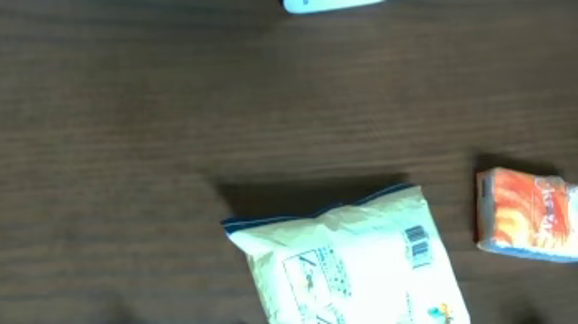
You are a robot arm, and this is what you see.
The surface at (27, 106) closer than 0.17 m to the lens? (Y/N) N
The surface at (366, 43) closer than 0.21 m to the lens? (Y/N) N
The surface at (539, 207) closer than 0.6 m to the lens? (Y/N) Y
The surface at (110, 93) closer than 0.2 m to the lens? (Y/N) N
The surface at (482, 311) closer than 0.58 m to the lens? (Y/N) Y
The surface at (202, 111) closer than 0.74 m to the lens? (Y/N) Y
